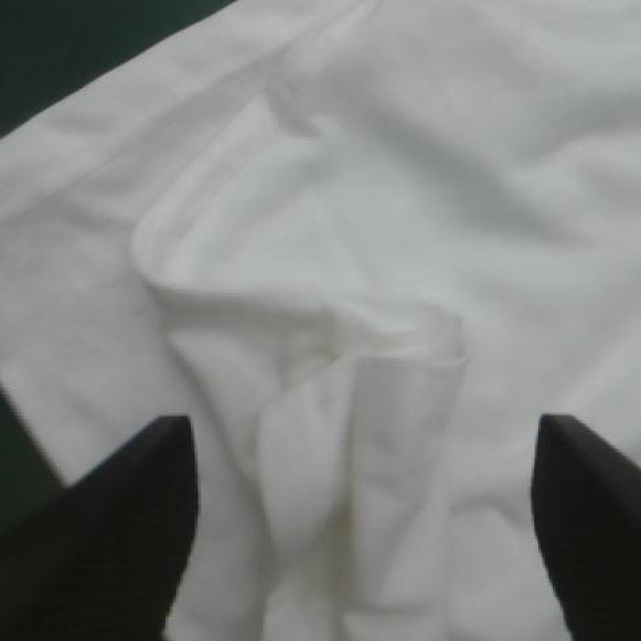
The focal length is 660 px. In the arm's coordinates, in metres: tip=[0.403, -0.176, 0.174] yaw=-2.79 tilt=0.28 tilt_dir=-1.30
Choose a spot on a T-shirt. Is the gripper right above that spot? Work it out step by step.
T-shirt: at (382, 362)
Where the gripper would land: (361, 370)
Error right in the image ≈ 0.006 m
Error up in the image ≈ 0.003 m
Image right, in the arm's axes = (cos(yaw), sin(yaw)) = (cos(-2.79), sin(-2.79)) = (-0.939, -0.344)
Image up, in the arm's axes = (-sin(yaw), cos(yaw)) = (0.344, -0.939)
Move = error right × image right + error up × image up = 0.006 × (-0.939, -0.344) + 0.003 × (0.344, -0.939) = (-0.005, -0.005) m
Goal = tip + move = (0.403, -0.176) + (-0.005, -0.005) = (0.398, -0.181) m
Length of the move = √((-0.005)² + (-0.005)²) = 0.007 m
Lined up (within 0.02 m)? 0.007 < 0.02, so yes
